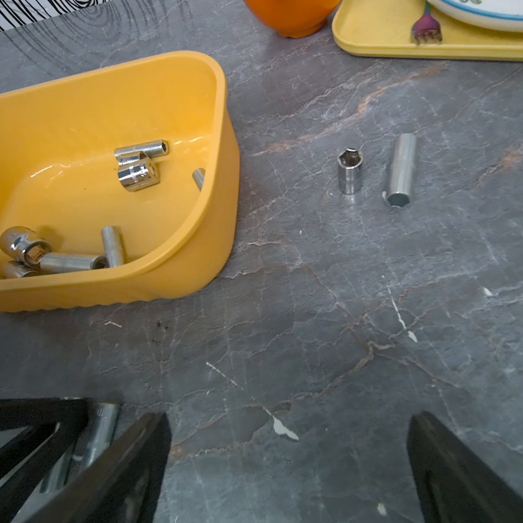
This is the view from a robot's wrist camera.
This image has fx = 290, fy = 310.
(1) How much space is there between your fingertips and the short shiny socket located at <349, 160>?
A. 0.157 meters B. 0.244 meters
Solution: A
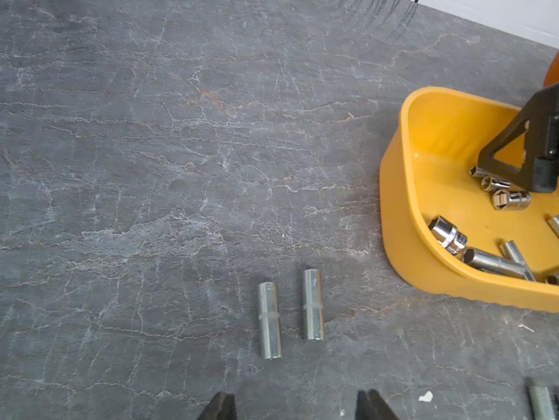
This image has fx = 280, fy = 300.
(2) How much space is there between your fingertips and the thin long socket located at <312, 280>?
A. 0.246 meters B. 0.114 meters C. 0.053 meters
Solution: B
